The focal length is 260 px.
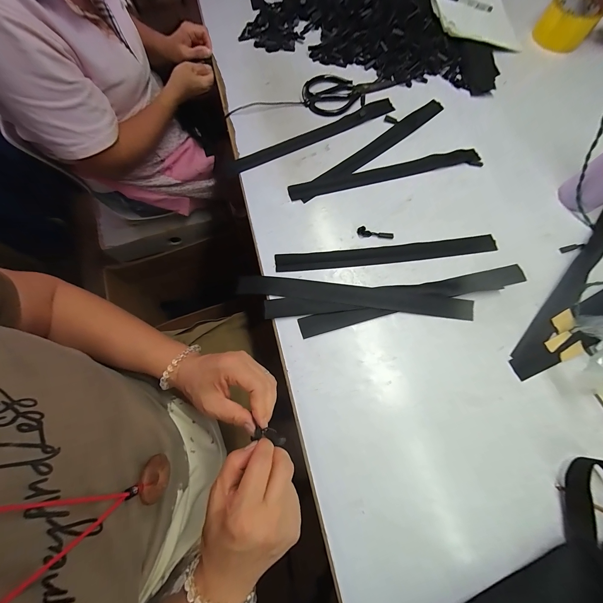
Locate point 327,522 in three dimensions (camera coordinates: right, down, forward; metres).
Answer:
(0.031, 0.260, 0.310)

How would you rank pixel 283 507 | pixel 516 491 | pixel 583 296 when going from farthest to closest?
pixel 583 296 > pixel 516 491 > pixel 283 507

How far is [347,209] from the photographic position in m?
0.441

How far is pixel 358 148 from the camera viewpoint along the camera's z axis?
0.486m

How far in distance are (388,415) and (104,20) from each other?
31.49 inches

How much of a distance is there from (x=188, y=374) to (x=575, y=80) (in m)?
0.904

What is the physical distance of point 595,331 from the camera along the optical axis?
1.128ft

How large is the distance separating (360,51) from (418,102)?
0.174 metres

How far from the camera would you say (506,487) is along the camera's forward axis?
322mm

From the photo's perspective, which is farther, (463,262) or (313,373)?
(463,262)

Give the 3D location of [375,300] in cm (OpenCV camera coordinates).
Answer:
(11.0, -0.1, 39.4)

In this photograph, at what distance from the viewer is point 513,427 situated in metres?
0.344

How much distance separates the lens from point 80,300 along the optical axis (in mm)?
321

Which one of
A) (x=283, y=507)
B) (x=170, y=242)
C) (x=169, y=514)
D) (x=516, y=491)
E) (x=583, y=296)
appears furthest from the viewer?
(x=170, y=242)

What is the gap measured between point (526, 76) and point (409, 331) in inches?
24.14

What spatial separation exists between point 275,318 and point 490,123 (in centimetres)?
55.9

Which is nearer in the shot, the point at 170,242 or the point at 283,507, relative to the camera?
the point at 283,507

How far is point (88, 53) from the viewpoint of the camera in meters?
0.431

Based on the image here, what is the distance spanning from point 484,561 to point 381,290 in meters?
0.339

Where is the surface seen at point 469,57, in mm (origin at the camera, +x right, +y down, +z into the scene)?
(347, -504, 546)

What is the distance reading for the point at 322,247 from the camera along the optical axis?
0.423m

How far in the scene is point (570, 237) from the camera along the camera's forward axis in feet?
1.409

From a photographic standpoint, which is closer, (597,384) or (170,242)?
(597,384)
